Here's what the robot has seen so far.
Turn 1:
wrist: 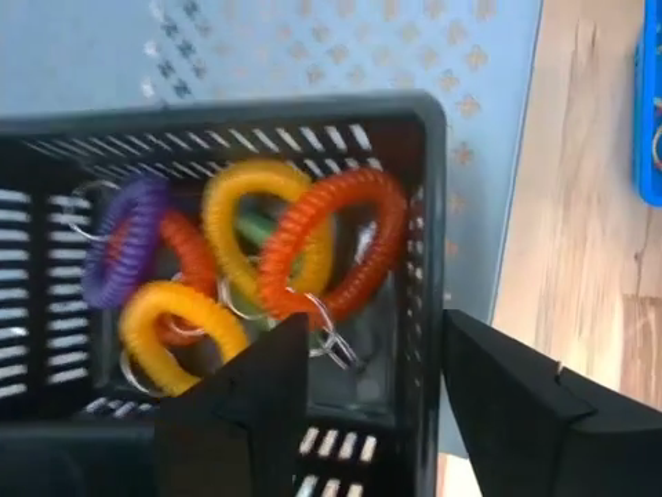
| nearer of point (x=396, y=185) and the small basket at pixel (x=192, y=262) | point (x=396, y=185) |
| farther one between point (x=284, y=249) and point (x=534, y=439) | point (x=284, y=249) |
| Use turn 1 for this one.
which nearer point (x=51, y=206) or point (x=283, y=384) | point (x=283, y=384) |
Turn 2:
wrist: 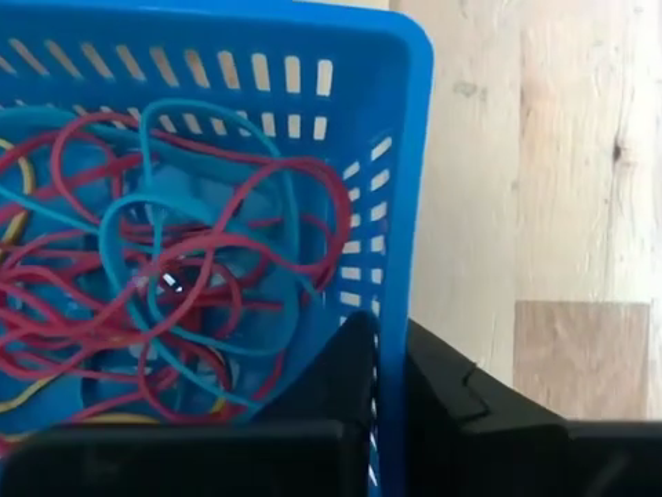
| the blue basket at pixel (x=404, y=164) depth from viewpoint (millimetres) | 79 |
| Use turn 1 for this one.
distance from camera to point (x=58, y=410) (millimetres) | 178 |
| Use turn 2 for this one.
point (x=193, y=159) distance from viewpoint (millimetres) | 129 |
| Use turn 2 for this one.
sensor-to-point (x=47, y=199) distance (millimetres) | 132 |
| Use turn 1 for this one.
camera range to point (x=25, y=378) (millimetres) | 166 |
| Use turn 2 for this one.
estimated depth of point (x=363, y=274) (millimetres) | 111 |
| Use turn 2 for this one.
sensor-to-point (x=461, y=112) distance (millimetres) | 141 |
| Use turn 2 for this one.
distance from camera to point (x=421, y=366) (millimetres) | 75 |
